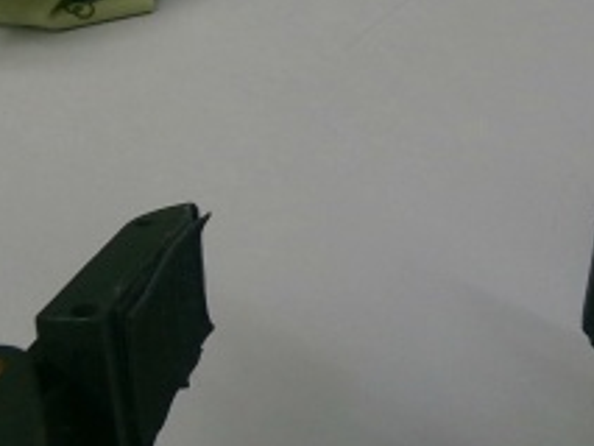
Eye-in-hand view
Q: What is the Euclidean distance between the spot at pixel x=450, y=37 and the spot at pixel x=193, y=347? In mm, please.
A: 210 mm
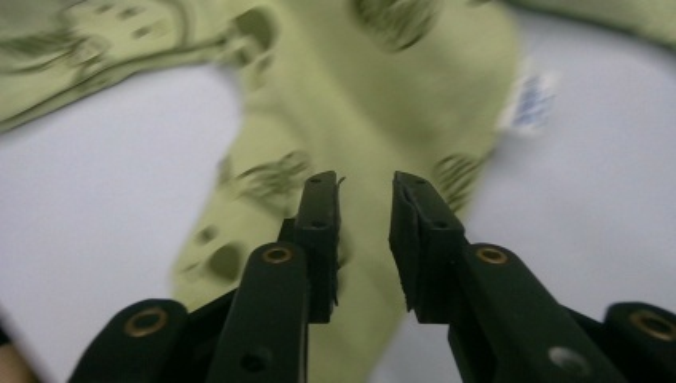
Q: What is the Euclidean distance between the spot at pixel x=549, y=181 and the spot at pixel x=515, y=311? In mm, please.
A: 110 mm
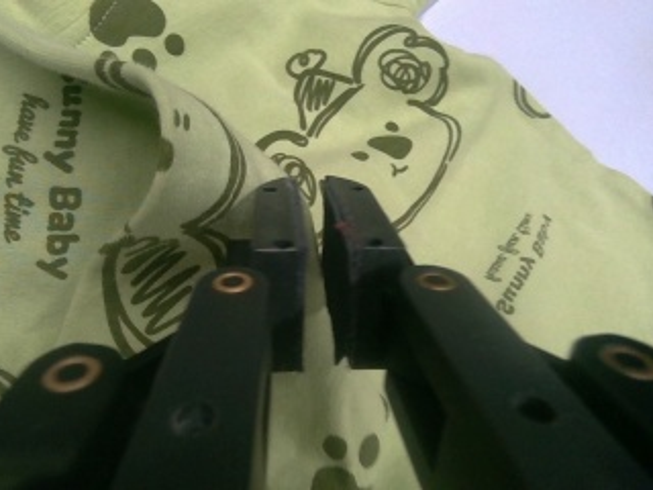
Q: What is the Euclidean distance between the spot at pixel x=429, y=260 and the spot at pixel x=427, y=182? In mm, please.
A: 29 mm
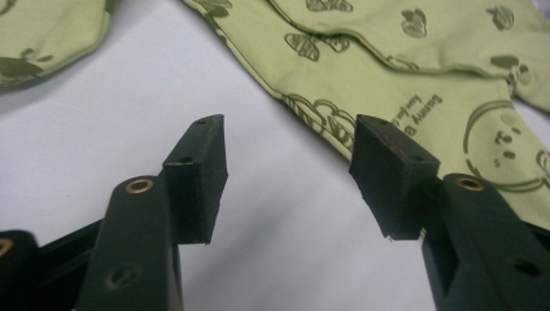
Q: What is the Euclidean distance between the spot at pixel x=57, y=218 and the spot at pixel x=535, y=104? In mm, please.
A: 299 mm
